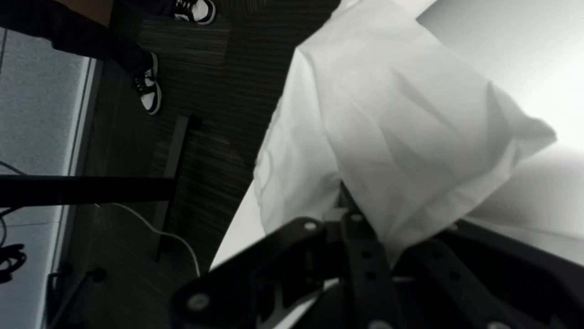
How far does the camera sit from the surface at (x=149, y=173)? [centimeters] Approximately 139.2 cm.
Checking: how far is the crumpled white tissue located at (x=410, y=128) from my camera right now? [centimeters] Close to 11.8 cm.
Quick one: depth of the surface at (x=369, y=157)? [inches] Somewhere near 4.9 in.
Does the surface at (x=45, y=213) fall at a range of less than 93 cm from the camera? no
